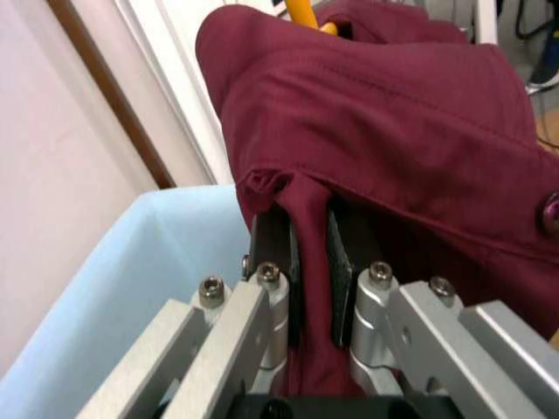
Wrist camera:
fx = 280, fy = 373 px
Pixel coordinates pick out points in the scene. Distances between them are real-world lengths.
<question>If I drew a straight line from the point at (355, 142) to the point at (308, 94), how long would it be?</question>
<answer>2.5 cm</answer>
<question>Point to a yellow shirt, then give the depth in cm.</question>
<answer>The camera can't see the yellow shirt from here.</answer>
<question>Find the red shirt and give the pixel.</question>
<answer>(384, 132)</answer>
<question>Checking: how far is the point at (276, 124) from my camera right now?</question>
<answer>12.2 cm</answer>
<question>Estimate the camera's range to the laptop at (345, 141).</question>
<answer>I don't see a laptop.</answer>
